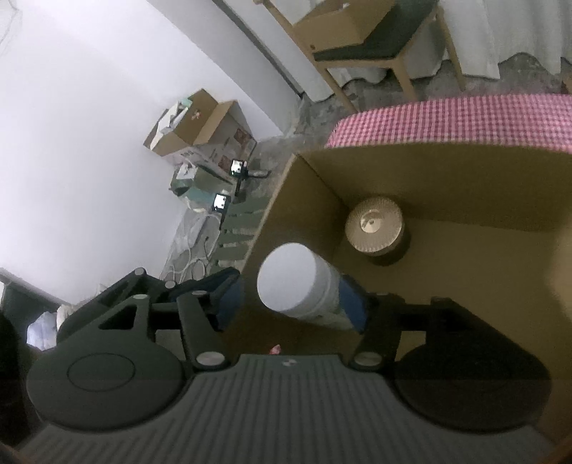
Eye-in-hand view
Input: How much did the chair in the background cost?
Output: The photo can't tell us that.
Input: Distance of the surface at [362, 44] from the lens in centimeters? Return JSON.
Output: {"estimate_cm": 63.3}
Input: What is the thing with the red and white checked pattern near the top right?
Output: It looks like a checked cloth covering the surface behind the box.
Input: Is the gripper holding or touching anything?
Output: It seems to be touching the white cylindrical object.
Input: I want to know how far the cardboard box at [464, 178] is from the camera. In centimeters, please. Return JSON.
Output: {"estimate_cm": 18.4}
